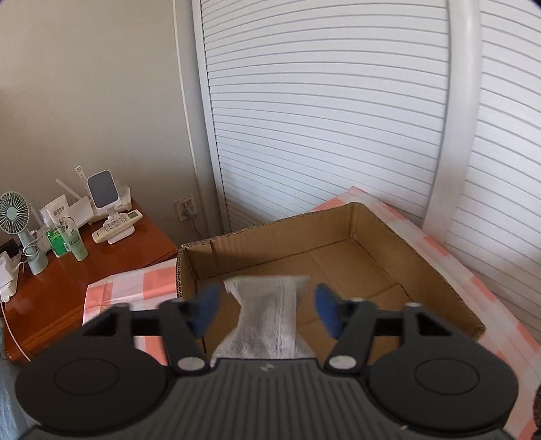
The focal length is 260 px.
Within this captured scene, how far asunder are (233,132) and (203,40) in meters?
0.34

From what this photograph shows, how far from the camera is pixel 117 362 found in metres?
0.05

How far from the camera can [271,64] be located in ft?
1.76

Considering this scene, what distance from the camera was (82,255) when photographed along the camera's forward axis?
0.46m

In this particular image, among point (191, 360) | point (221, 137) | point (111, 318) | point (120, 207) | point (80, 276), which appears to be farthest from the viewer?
point (221, 137)

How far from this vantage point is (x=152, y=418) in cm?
3.8

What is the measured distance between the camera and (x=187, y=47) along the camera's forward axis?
682 millimetres

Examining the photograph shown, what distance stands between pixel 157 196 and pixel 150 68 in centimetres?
45.2

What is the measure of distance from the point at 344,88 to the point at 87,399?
1.760 feet

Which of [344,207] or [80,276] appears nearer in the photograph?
[344,207]

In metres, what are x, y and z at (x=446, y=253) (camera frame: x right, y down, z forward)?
(0.283, 0.051, 0.342)

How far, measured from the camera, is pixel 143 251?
49.0cm

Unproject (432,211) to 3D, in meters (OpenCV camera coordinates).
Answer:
(0.278, -0.017, 0.381)

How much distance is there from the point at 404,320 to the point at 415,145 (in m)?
0.41

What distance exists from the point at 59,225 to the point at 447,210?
0.74m

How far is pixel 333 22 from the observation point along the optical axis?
376mm

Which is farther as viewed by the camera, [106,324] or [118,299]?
[118,299]

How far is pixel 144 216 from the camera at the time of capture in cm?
59.9

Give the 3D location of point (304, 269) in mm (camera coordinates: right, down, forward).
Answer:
(45, 65, 335)

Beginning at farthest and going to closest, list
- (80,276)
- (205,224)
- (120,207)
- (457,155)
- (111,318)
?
(205,224) > (120,207) > (80,276) > (457,155) > (111,318)

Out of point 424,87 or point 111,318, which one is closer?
point 111,318

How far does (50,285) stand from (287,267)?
516 mm

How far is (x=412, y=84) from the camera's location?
341 mm
